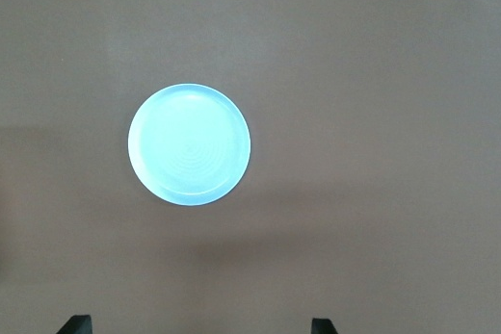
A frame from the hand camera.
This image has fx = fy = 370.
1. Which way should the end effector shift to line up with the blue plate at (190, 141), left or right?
Left!
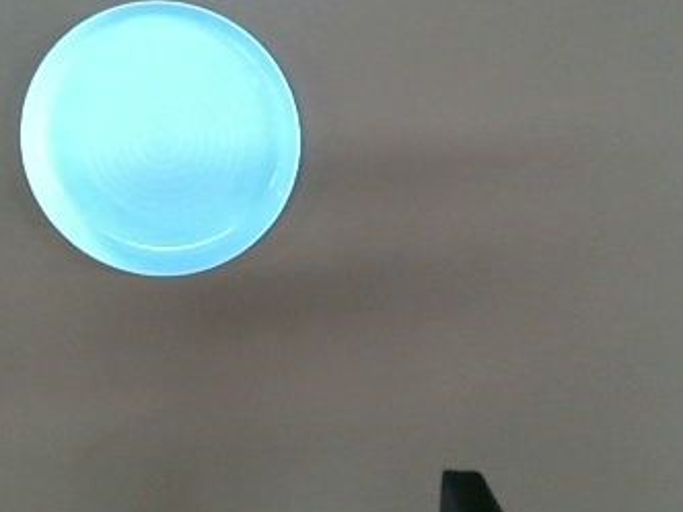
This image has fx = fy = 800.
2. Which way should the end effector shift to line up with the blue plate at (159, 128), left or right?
Left!
